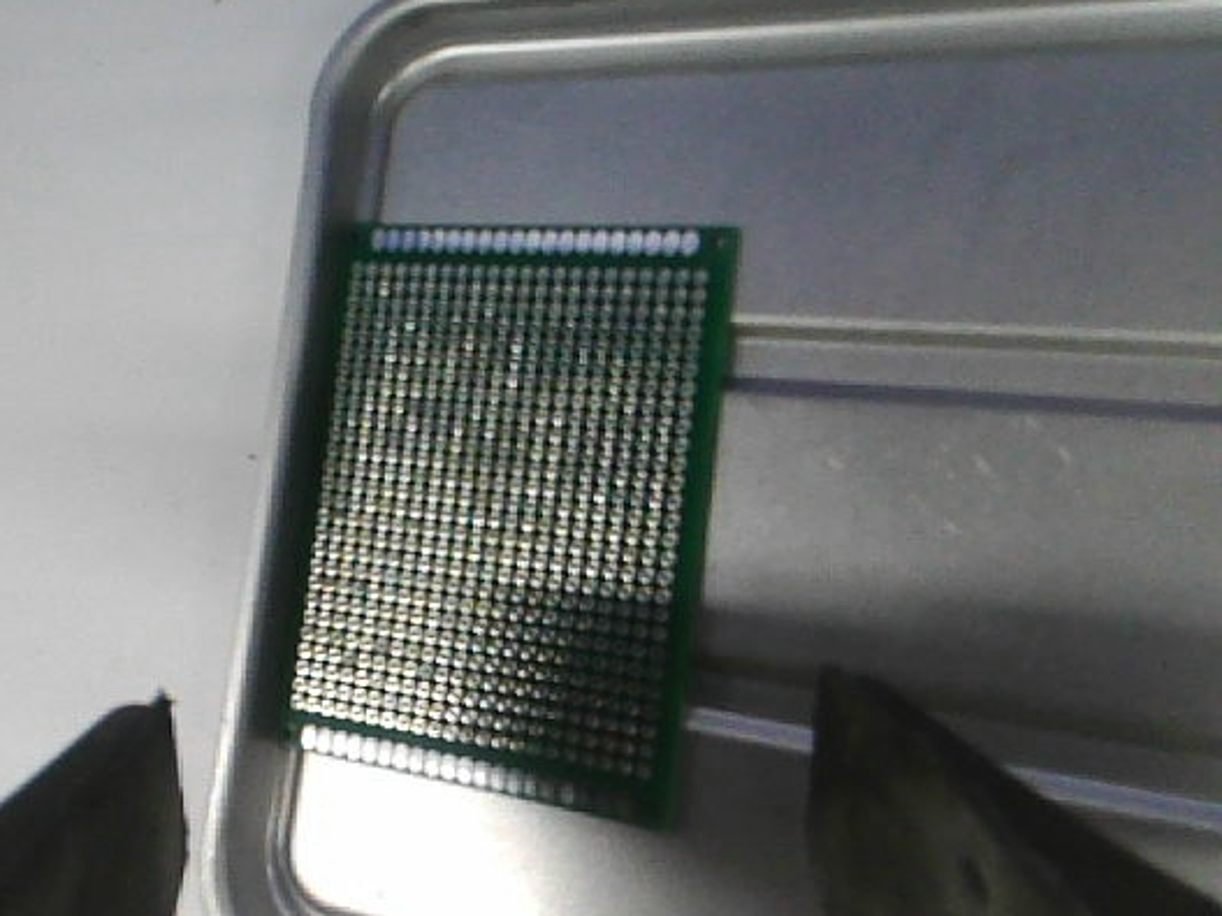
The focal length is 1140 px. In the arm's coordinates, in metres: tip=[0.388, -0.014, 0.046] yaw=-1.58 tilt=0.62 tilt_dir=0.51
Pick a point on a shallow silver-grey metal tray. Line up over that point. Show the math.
Shallow silver-grey metal tray: pixel (956, 147)
Where the gripper would land: (601, 745)
Offset right in the picture ≈ 0.050 m
Offset up in the picture ≈ 0.074 m
Picture right, in the arm's axes = (cos(yaw), sin(yaw)) = (cos(-1.58), sin(-1.58)) = (-0.009, -1.000)
Picture up, in the arm's axes = (-sin(yaw), cos(yaw)) = (1.000, -0.009)
Move = offset right · picture right + offset up · picture up = 0.050 · (-0.009, -1.000) + 0.074 · (1.000, -0.009) = (0.074, -0.051) m
Goal = tip + move = (0.388, -0.014) + (0.074, -0.051) = (0.462, -0.065) m
Length of the move = √(0.074² + (-0.051)²) = 0.090 m
Lined up already (within 0.02 m)? 0.090 ≥ 0.02, so no
